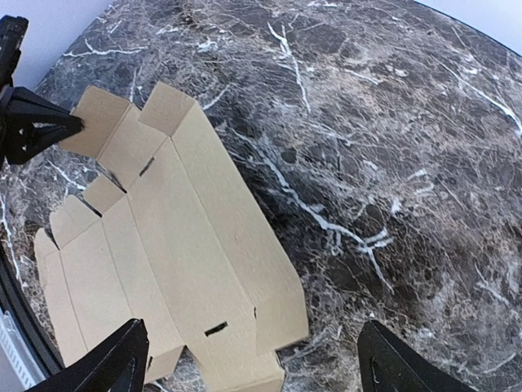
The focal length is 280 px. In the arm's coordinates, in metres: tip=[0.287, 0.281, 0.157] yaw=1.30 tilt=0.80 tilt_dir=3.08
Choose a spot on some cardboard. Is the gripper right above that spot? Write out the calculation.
Cardboard: at (173, 247)
Spot straight below the gripper: (284, 315)
Gap right in the picture ≈ -0.106 m
Gap up in the picture ≈ 0.056 m
Picture right, in the arm's axes = (cos(yaw), sin(yaw)) = (cos(1.30), sin(1.30)) = (0.267, 0.964)
Picture up, in the arm's axes = (-sin(yaw), cos(yaw)) = (-0.964, 0.267)
Move = gap right * picture right + gap up * picture up = -0.106 * (0.267, 0.964) + 0.056 * (-0.964, 0.267) = (-0.082, -0.087) m
Goal = tip + move = (0.287, 0.281) + (-0.082, -0.087) = (0.205, 0.194) m
Length of the move = sqrt((-0.082)^2 + (-0.087)^2) = 0.120 m
Lined up (within 0.02 m)? 0.120 >= 0.02, so no
